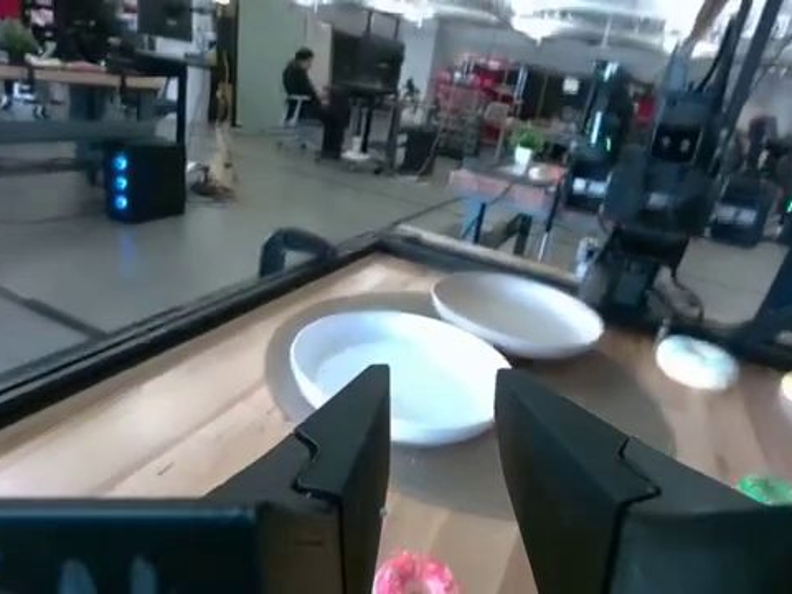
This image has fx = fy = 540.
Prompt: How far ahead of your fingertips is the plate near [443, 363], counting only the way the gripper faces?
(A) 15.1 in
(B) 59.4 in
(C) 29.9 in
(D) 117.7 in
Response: (A) 15.1 in

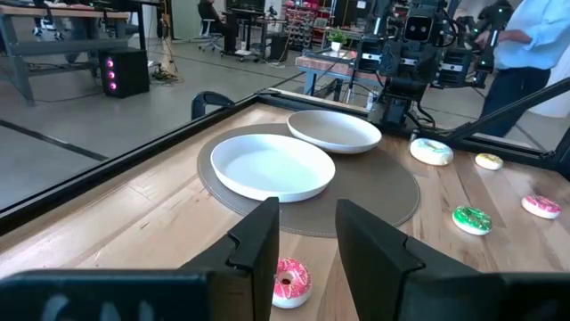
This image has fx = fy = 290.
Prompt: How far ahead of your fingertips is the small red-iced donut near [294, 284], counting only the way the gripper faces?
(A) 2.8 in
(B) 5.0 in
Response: (B) 5.0 in

